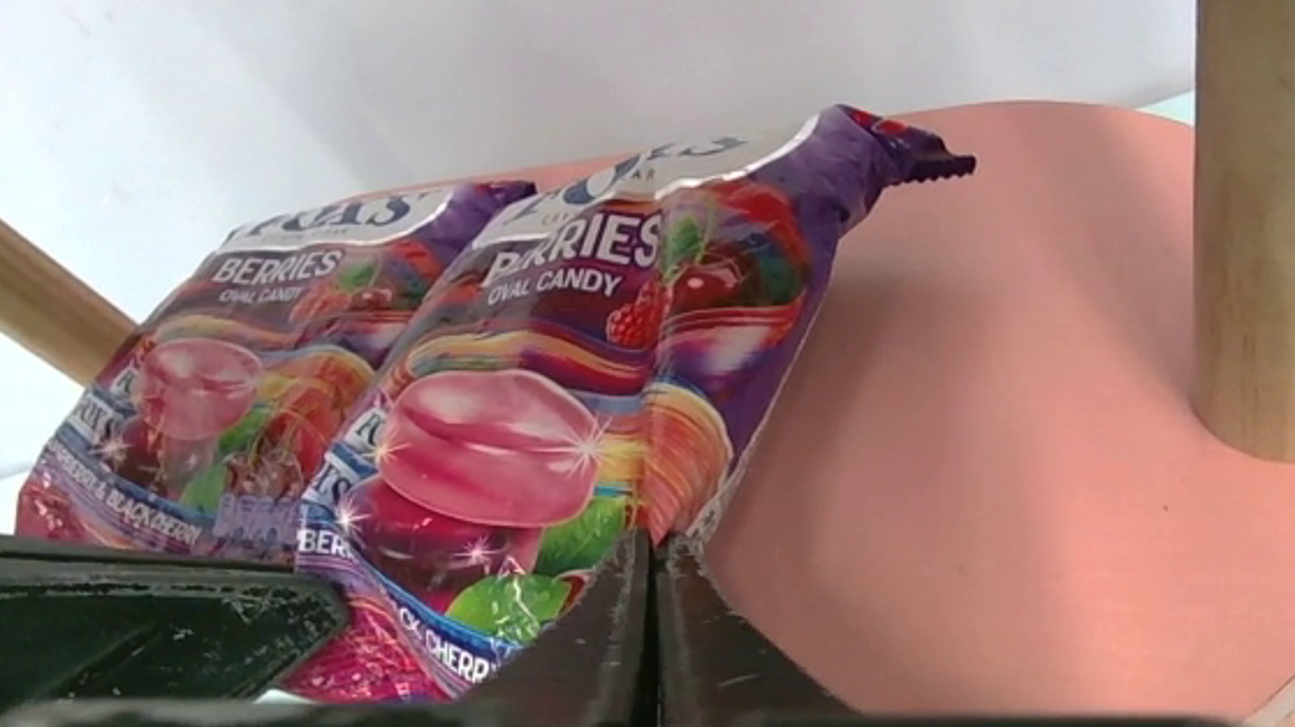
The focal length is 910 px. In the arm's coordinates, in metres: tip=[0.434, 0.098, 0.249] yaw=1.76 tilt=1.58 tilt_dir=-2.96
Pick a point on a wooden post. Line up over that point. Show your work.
Wooden post: at (1293, 167)
Where the gripper would land: (647, 535)
Gap right in the picture ≈ 0.099 m
Gap up in the picture ≈ 0.011 m
Picture right, in the arm's axes = (cos(yaw), sin(yaw)) = (cos(1.76), sin(1.76)) = (-0.188, 0.982)
Picture up, in the arm's axes = (-sin(yaw), cos(yaw)) = (-0.982, -0.188)
Move = gap right × picture right + gap up × picture up = 0.099 × (-0.188, 0.982) + 0.011 × (-0.982, -0.188) = (-0.029, 0.095) m
Goal = tip + move = (0.434, 0.098) + (-0.029, 0.095) = (0.405, 0.193) m
Length of the move = √((-0.029)² + 0.095²) = 0.099 m
Lined up to begin with (within 0.02 m)? 0.099 ≥ 0.02, so no
